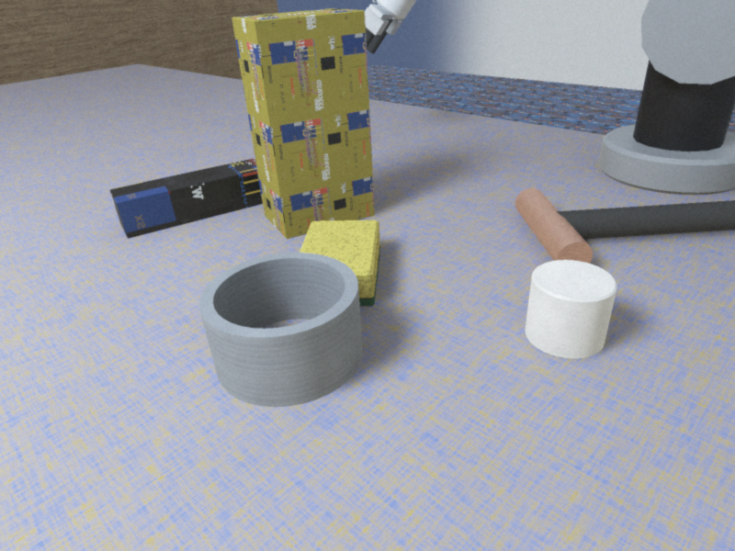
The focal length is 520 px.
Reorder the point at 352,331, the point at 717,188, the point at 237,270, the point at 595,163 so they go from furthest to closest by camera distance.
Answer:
the point at 595,163 → the point at 717,188 → the point at 237,270 → the point at 352,331

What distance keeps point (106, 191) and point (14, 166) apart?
0.215 metres

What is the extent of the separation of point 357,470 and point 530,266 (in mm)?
227

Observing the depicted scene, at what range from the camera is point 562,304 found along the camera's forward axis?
28.9 centimetres

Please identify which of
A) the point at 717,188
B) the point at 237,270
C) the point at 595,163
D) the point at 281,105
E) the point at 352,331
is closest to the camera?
the point at 352,331

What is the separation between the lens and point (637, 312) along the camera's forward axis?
0.342 metres

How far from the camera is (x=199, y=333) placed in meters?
0.347

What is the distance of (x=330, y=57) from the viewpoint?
41.3 centimetres

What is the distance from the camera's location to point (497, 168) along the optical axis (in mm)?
598

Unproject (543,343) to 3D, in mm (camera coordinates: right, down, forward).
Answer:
(105, 41, 309)

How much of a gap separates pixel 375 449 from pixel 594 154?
511mm

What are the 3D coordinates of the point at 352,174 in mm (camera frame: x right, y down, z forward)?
(-14, -91, 468)

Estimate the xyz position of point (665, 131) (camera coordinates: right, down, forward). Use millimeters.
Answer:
(295, -142, 510)

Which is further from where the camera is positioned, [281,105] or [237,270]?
[281,105]

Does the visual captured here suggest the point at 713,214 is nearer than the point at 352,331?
No

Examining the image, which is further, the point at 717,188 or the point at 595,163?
the point at 595,163

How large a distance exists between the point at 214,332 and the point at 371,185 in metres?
0.254

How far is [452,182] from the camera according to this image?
0.567 meters

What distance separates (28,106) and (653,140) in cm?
116.6

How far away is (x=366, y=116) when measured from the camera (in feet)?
1.476

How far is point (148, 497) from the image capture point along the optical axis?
0.238 metres

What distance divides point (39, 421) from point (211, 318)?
0.114 meters

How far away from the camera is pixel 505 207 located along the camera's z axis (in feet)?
1.646
